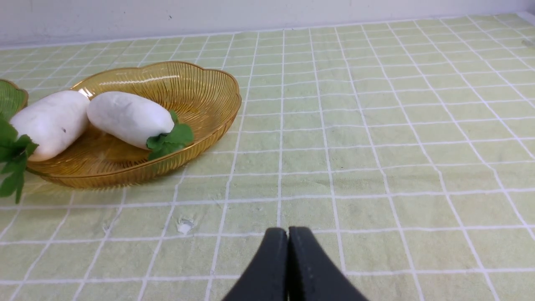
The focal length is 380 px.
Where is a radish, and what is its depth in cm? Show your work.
Position in the image: (125, 114)
Opposite edges: (128, 143), (153, 101)
Apparent size = √((153 − 128)² + (143 − 101)²) = 49 px
Physical size ≈ 5.1 cm
Distance = focal length × physical size / apparent size = 380 × 5.1 / 49 = 39.6 cm
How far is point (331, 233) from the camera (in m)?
0.303
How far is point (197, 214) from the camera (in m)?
0.332
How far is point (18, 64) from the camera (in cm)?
68.6
